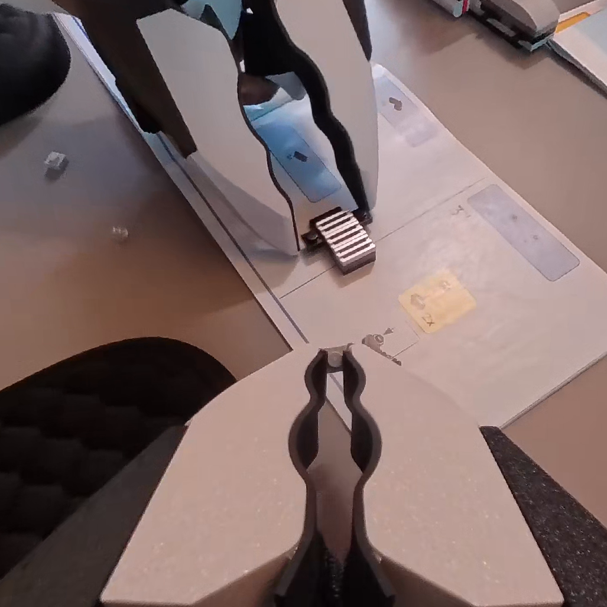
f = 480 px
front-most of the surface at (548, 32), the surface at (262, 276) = the surface at (262, 276)
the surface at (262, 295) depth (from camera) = 21.0 cm
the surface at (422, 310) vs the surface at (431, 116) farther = the surface at (431, 116)
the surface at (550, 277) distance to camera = 19.6 cm
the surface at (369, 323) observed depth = 19.6 cm
